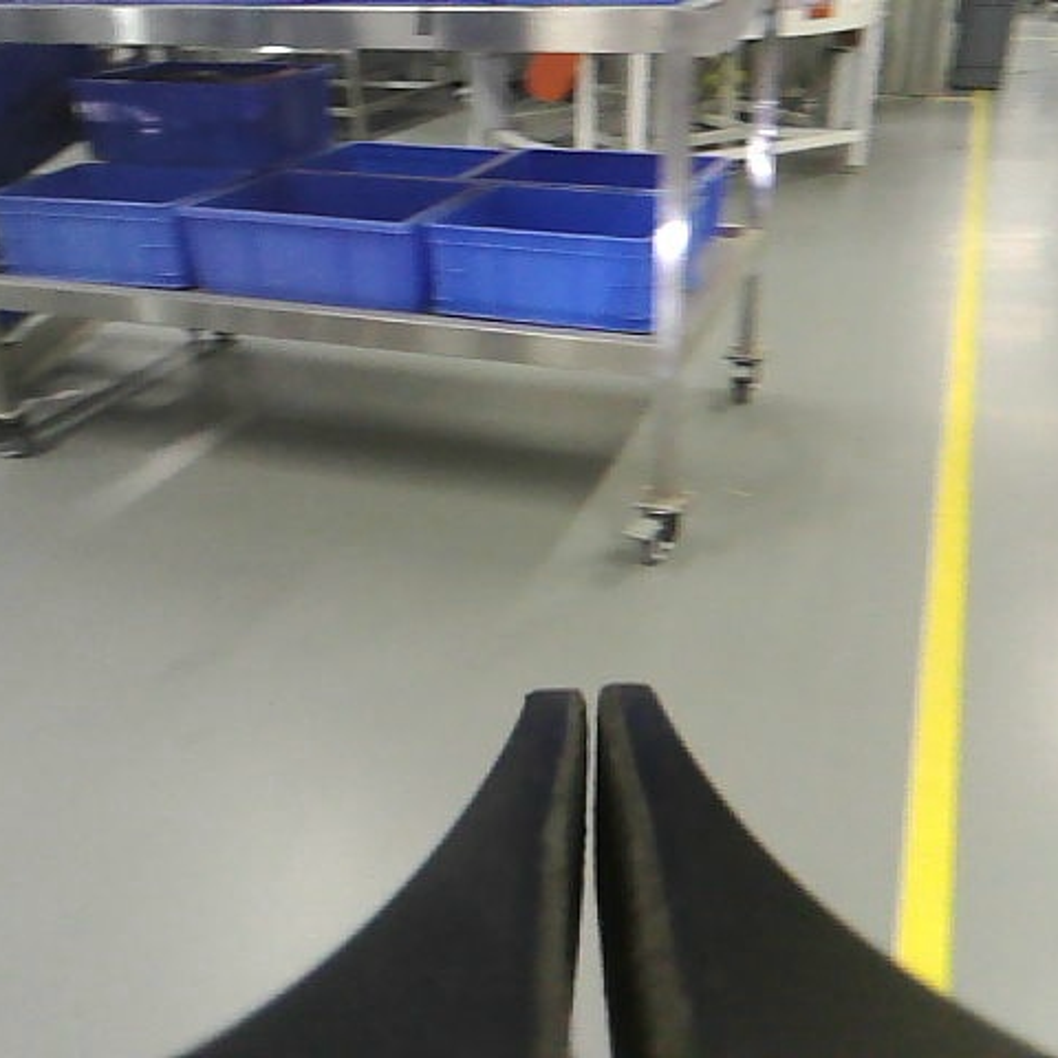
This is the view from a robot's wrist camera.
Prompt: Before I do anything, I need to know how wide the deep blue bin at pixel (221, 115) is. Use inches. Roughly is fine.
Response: Maybe 8 inches.

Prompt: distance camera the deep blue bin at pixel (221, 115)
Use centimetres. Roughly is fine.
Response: Depth: 230 centimetres.

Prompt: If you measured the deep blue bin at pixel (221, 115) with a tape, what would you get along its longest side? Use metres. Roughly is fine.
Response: 0.52 metres, roughly.

